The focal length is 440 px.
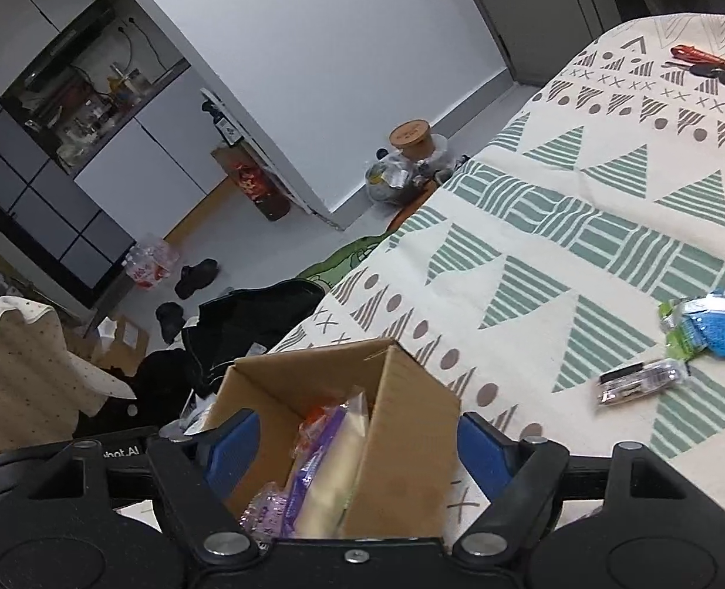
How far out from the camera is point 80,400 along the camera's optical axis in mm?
856

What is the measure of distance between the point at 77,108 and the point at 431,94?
7.180 ft

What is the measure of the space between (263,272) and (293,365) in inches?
52.34

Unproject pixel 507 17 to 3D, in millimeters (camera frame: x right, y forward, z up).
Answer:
(511, 1263, 981)

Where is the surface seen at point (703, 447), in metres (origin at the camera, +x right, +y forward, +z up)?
(0.189, 0.176, -0.082)

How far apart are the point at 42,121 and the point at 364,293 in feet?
9.193

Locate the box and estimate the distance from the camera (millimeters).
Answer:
(403, 454), 216 millimeters

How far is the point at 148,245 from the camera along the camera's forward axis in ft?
6.806

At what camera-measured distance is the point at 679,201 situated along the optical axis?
28.2cm

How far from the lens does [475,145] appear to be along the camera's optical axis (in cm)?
137.4

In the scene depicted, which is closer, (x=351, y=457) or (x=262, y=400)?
(x=351, y=457)

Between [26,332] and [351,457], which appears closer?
[351,457]

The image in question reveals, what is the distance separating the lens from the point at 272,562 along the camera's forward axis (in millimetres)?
52

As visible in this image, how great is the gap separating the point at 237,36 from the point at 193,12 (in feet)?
0.500

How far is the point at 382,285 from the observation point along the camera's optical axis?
42.1cm

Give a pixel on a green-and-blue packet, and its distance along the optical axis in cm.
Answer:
(702,325), 20.2 cm

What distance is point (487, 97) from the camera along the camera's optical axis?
1.479 metres

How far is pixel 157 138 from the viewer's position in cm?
209.8

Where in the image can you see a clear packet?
[644,380]

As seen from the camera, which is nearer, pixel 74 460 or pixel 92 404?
pixel 74 460
